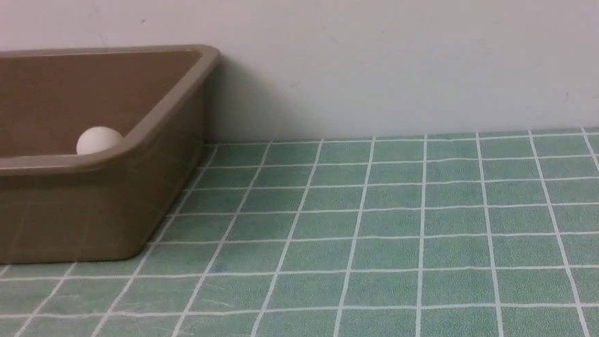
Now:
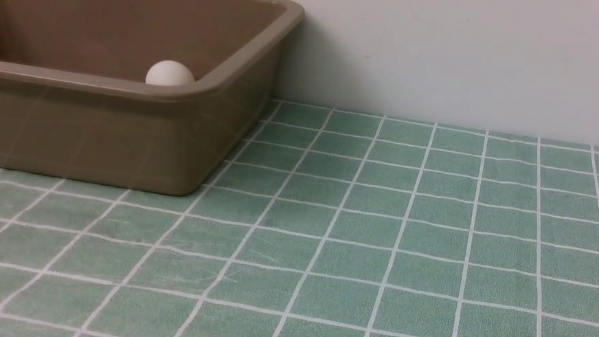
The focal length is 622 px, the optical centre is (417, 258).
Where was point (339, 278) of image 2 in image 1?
[296, 309]
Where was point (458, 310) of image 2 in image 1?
[418, 318]
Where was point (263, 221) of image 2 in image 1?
[213, 268]
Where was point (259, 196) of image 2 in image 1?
[206, 243]
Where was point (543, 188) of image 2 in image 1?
[487, 180]
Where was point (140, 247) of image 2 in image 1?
[93, 319]
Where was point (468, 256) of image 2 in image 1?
[422, 263]
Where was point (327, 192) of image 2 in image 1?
[274, 227]
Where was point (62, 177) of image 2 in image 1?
[5, 263]
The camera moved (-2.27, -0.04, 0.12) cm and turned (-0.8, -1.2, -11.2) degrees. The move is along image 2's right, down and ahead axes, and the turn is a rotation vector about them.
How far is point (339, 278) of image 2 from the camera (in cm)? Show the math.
In image 1: (296, 309)
Lens distortion: small
With the camera's turn undone = (296, 309) rotated by (0.8, 1.2, 11.2) degrees = (303, 277)
Disparity in x = 303 − 339 = -36 px
Pixels from centre = 303 − 417 = -114 px
Depth = (focal length × move right − pixels from centre × move ahead) / disparity = (622 × (-2.27) − (-114) × 0.12) / (-36) = (-1411.94 − (-13.68)) / (-36) = -1398.26 / (-36) = 38.8 cm
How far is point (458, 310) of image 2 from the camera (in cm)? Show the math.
In image 1: (418, 318)
Lens distortion: small
With the camera's turn undone = (418, 318) rotated by (0.8, 1.2, 11.2) degrees = (420, 310)
Disparity in x = 420 − 458 = -38 px
Pixels from centre = 420 − 417 = 3 px
Depth = (focal length × move right − pixels from centre × move ahead) / disparity = (622 × (-2.27) − 3 × 0.12) / (-38) = (-1411.94 − 0.36) / (-38) = -1412.3 / (-38) = 37.2 cm
